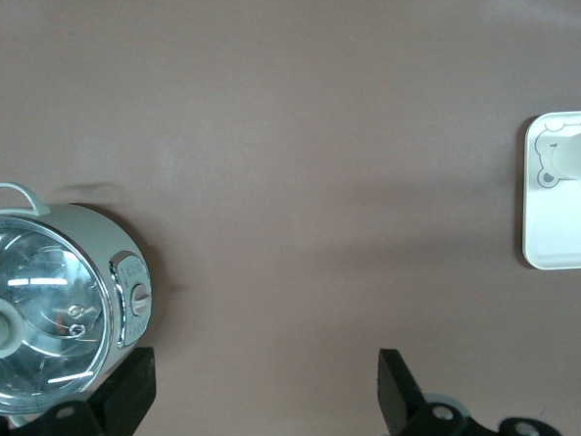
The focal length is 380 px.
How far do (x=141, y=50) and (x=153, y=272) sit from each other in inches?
12.57

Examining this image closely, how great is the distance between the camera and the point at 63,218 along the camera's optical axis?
46.5 centimetres

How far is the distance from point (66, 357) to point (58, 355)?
11 millimetres

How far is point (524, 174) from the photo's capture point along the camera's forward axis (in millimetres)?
536

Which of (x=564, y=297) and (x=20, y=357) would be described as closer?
(x=20, y=357)

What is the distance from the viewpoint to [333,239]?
0.555 metres

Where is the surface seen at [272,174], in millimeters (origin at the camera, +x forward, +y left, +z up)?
(547, 25, 62)

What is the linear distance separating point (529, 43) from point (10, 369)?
810mm

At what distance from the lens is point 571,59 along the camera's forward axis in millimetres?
522

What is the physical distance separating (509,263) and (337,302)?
259 millimetres

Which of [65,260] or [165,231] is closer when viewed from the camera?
[65,260]

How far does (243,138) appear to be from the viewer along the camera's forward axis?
0.543 meters

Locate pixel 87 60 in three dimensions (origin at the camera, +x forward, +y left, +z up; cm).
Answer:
(53.7, 28.7, 22.3)

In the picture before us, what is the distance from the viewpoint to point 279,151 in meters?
0.544

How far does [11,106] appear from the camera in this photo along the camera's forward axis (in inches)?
21.49

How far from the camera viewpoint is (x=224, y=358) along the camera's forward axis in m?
0.576

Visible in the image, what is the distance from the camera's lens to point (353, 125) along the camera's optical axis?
53.8 centimetres

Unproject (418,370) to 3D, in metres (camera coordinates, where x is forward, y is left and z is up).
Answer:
(0.571, -0.195, -0.233)

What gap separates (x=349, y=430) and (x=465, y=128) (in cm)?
48.6

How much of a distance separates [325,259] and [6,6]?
0.572 meters
